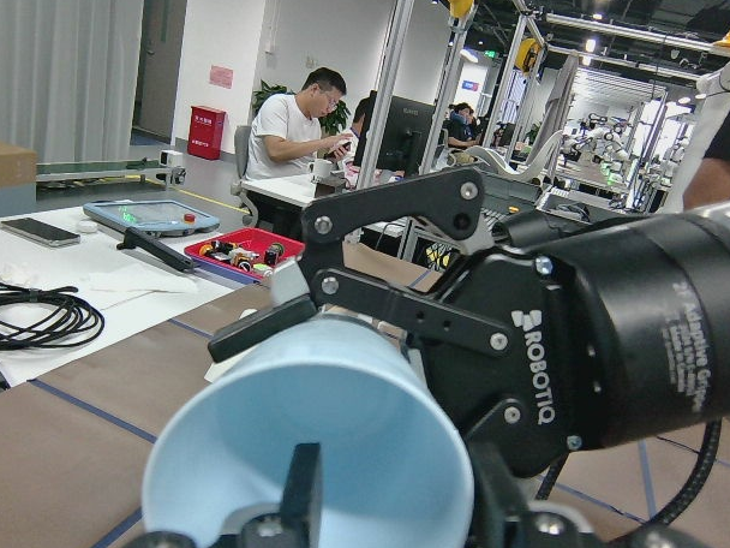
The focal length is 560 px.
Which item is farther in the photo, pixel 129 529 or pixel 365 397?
pixel 129 529

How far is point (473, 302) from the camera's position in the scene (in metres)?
0.186

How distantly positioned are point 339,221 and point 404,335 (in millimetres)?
47

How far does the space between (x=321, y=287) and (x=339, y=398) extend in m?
0.045

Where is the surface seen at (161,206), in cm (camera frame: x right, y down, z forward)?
(-56.4, -18.8, 154.0)

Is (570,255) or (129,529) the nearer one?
(570,255)

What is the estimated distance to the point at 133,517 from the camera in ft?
1.647

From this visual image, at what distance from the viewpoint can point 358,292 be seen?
0.177 meters

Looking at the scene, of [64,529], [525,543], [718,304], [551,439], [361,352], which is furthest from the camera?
[64,529]

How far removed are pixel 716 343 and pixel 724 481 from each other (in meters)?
0.799

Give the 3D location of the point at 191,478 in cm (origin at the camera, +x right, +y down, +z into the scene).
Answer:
(-4.8, 5.7, 15.4)

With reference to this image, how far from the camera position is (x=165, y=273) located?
3.981 ft

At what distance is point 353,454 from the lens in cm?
19.4

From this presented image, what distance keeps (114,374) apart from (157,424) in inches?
4.46

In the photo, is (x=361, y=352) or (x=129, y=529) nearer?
(x=361, y=352)

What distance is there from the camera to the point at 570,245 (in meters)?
0.189

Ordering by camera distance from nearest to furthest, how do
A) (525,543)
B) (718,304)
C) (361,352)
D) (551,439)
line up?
(525,543) < (361,352) < (718,304) < (551,439)

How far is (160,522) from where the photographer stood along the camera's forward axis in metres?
0.139

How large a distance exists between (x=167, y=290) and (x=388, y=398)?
1.031m

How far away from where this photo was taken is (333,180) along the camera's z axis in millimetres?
2348

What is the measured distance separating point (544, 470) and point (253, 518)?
0.117 meters

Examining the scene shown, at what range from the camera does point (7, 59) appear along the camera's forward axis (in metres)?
3.397

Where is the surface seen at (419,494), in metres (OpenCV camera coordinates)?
(0.016, 0.066, 0.167)
